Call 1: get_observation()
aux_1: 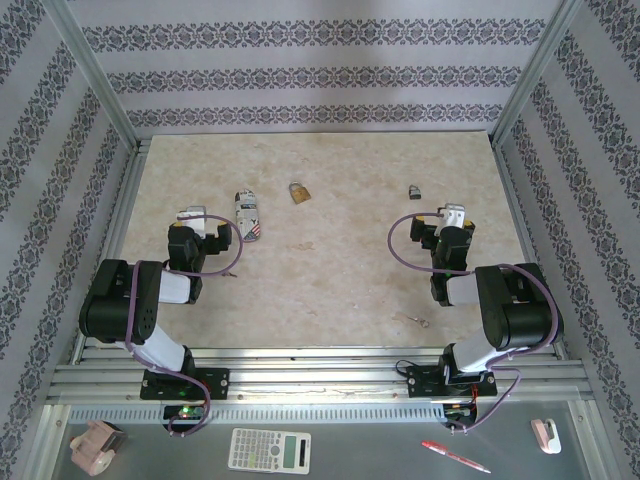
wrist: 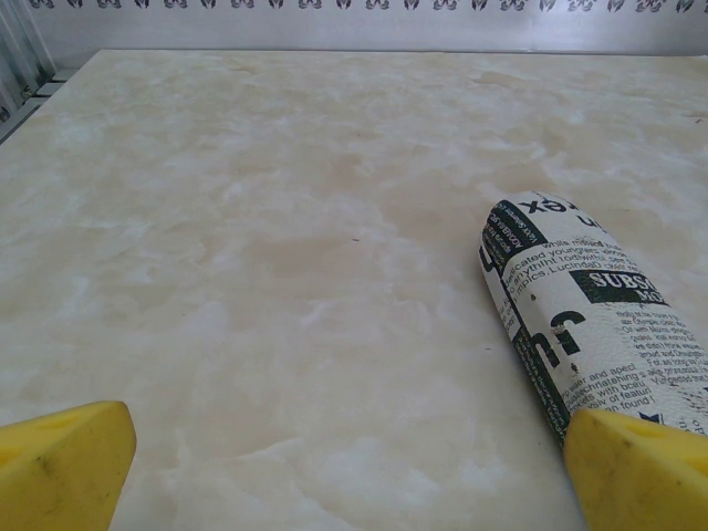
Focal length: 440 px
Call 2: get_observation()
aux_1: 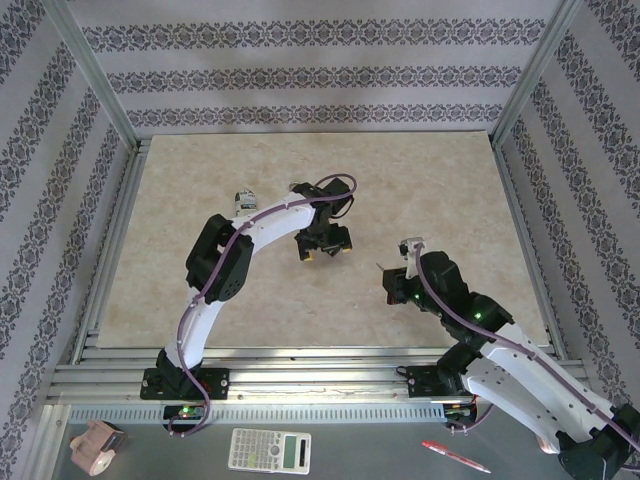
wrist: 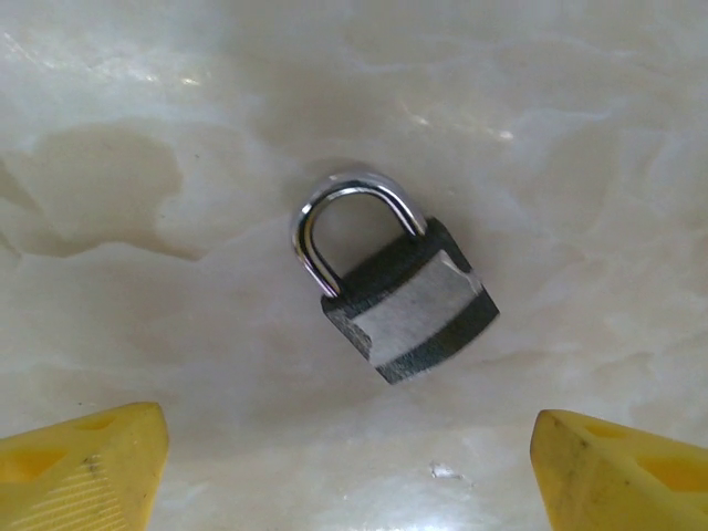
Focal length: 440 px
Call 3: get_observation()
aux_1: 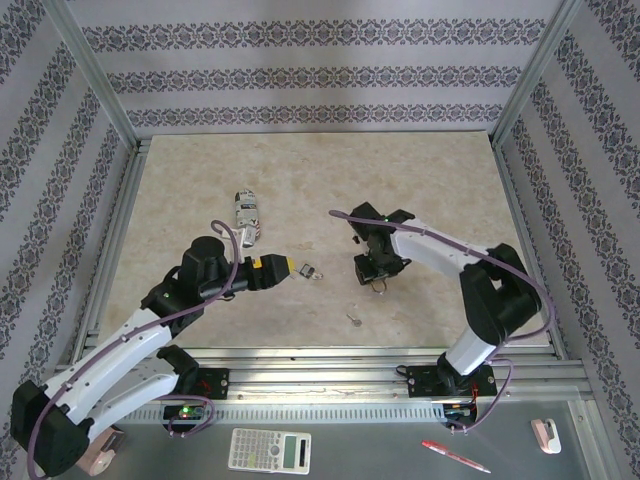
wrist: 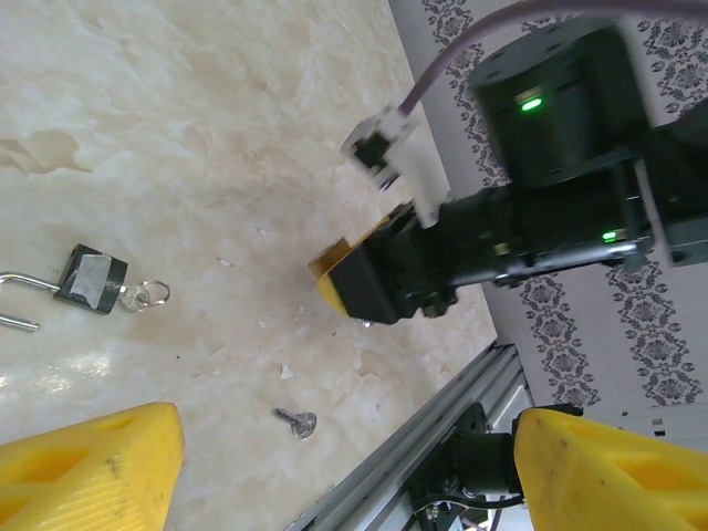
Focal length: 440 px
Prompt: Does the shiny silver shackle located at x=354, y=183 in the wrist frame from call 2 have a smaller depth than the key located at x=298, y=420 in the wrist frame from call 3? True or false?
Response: true

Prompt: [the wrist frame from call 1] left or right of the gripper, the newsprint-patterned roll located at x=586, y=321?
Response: right

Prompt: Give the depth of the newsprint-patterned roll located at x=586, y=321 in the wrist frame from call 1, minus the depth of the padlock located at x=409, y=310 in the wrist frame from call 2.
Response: 5.6 centimeters

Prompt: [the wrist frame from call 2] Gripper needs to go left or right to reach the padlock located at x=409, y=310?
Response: right

